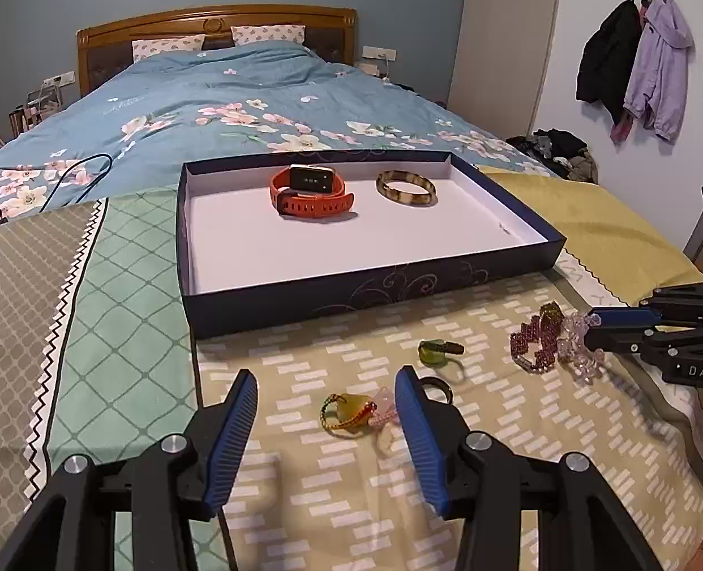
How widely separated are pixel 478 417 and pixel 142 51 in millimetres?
2239

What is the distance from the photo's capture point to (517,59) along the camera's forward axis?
169.5 cm

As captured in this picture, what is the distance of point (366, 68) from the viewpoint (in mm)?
2102

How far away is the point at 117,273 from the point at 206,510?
0.204 m

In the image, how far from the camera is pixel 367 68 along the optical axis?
6.896 ft

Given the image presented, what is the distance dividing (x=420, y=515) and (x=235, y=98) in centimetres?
97.6

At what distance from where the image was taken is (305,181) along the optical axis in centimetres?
31.0

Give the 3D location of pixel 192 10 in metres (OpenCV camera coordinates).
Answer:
(-0.919, -1.674, 1.445)

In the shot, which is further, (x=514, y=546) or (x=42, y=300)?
(x=42, y=300)

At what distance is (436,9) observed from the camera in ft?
6.306

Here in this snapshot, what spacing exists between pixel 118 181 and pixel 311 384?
0.465m

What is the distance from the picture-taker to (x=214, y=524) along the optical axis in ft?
0.345

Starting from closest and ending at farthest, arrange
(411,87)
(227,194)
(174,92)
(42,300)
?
(42,300) → (227,194) → (174,92) → (411,87)

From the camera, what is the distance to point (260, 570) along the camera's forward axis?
9.5 centimetres

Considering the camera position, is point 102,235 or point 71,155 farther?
point 71,155

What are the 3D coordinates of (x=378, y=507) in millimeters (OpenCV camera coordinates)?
(13, 91, 123)

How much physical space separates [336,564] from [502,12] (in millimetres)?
2676

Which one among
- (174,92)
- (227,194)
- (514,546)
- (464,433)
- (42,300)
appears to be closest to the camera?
(514,546)

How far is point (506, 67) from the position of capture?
5.901 ft

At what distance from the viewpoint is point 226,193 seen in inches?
11.80

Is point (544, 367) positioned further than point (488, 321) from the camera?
No

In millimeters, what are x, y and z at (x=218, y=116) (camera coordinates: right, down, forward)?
(-275, -358, 634)

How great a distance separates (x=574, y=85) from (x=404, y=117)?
1.275m
